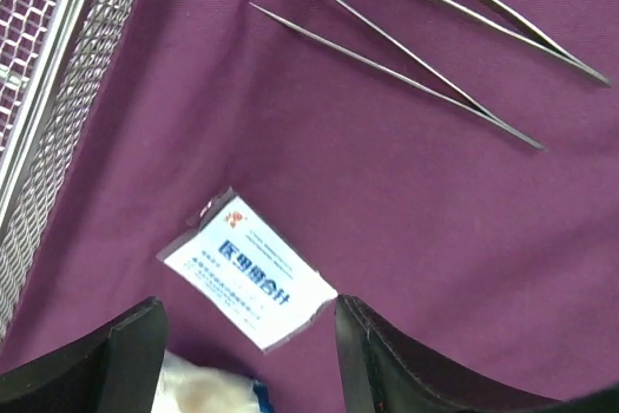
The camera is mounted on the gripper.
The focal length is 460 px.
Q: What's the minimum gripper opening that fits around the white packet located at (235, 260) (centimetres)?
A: 4.4 cm
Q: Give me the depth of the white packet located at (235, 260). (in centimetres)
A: 19.8 cm
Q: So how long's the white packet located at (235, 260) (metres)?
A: 0.067 m
